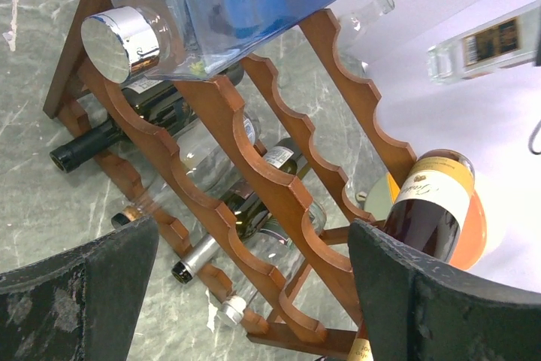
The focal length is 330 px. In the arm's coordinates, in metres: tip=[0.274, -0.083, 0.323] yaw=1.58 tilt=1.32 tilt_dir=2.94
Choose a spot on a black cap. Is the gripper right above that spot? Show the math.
Black cap: at (180, 272)
Spot straight below the gripper: (84, 267)
Error right in the picture ≈ 0.103 m
Error up in the picture ≈ -0.001 m
Picture right, in the arm's axes = (cos(yaw), sin(yaw)) = (cos(1.58), sin(1.58)) = (-0.009, 1.000)
Picture up, in the arm's axes = (-sin(yaw), cos(yaw)) = (-1.000, -0.009)
Move = error right × picture right + error up × picture up = 0.103 × (-0.009, 1.000) + (-0.001) × (-1.000, -0.009) = (0.000, 0.103) m
New position = tip + move = (0.274, -0.083) + (0.000, 0.103) = (0.274, 0.020) m
Length of the move = √(0.000² + 0.103²) = 0.103 m
Lined up (within 0.02 m)? 0.103 ≥ 0.02, so no
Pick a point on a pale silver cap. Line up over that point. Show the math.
Pale silver cap: at (116, 30)
Spot straight below the gripper: (84, 267)
Error right in the picture ≈ -0.067 m (measured in the arm's xy plane; from this camera angle, the point appears right of the landing spot)
Error up in the picture ≈ 0.086 m
Picture right, in the arm's axes = (cos(yaw), sin(yaw)) = (cos(1.58), sin(1.58)) = (-0.009, 1.000)
Picture up, in the arm's axes = (-sin(yaw), cos(yaw)) = (-1.000, -0.009)
Move = error right × picture right + error up × picture up = -0.067 × (-0.009, 1.000) + 0.086 × (-1.000, -0.009) = (-0.085, -0.068) m
New position = tip + move = (0.274, -0.083) + (-0.085, -0.068) = (0.189, -0.151) m
Length of the move = √((-0.085)² + (-0.068)²) = 0.109 m
Lined up to begin with (within 0.02 m)? 0.109 ≥ 0.02, so no
